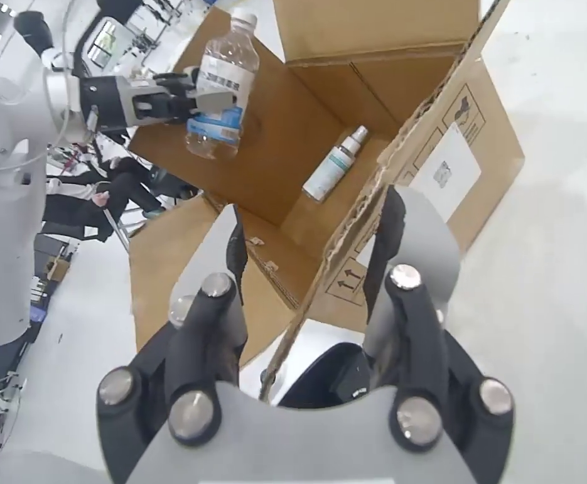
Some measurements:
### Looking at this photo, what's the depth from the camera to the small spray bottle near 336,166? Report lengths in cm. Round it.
I'd estimate 45 cm.

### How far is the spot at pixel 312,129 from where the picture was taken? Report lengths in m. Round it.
About 0.47 m from the camera.

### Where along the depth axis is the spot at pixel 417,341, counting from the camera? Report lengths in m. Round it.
It's 0.07 m away.

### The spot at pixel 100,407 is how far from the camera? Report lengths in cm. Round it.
Roughly 7 cm from the viewpoint.

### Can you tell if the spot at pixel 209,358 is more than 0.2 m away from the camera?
nope

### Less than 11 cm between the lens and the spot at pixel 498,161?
nope

